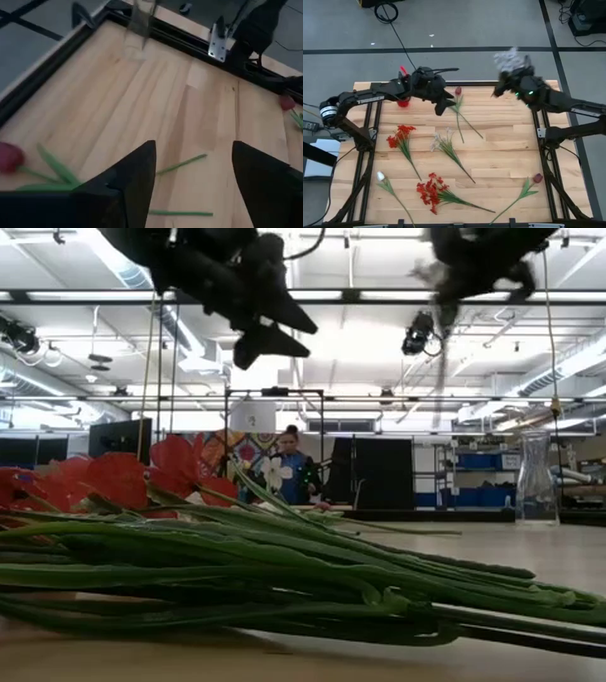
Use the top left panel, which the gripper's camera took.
Prompt: How far must the end effector move forward until its tips are level with the maroon tulip at (x=4, y=156)? No need to be exact.
Response: To be level with the maroon tulip at (x=4, y=156), the gripper must still advance 13 centimetres.

Prompt: how much do we translate the arm in the plane normal to the approach direction to target the maroon tulip at (x=4, y=156)
No need to be exact.
Response: Aiming the tool tip at the maroon tulip at (x=4, y=156) without moving forward requires 23 centimetres to the left and 8 centimetres down.

